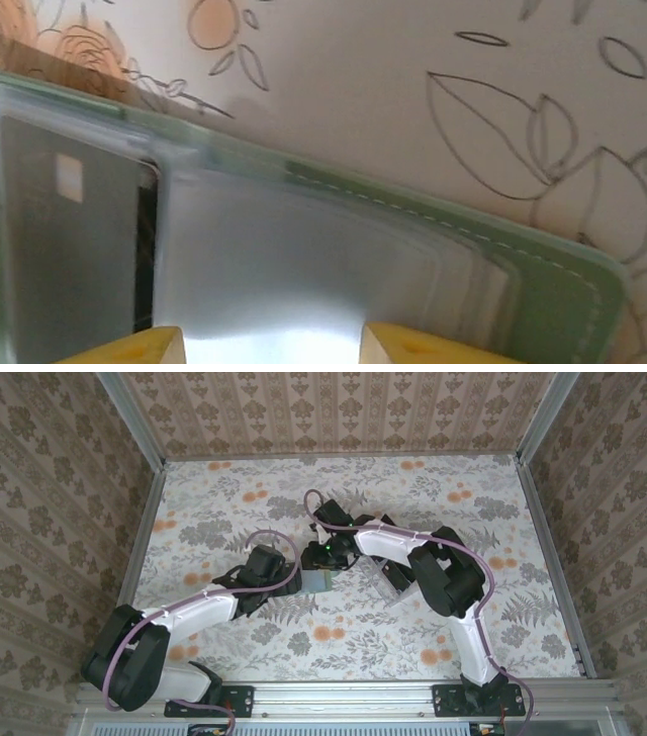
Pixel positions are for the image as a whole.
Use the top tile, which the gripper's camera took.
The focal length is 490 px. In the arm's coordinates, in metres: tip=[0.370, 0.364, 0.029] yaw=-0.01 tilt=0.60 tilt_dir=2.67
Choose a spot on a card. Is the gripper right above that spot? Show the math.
Card: pixel (68, 247)
Going straight down, the gripper lands at: (297, 323)
Gap right in the image ~ -0.062 m
Gap up in the image ~ 0.007 m
Image right, in the arm's axes = (cos(yaw), sin(yaw)) = (cos(-0.01), sin(-0.01)) = (1.000, -0.010)
Image up, in the arm's axes = (-sin(yaw), cos(yaw)) = (0.010, 1.000)
Move = gap right * image right + gap up * image up = -0.062 * (1.000, -0.010) + 0.007 * (0.010, 1.000) = (-0.062, 0.008) m
New position = tip + move = (0.370, 0.364) + (-0.062, 0.008) = (0.308, 0.372) m
Distance to move = sqrt((-0.062)**2 + 0.008**2) = 0.063 m
Lined up (within 0.02 m)? 0.063 >= 0.02, so no
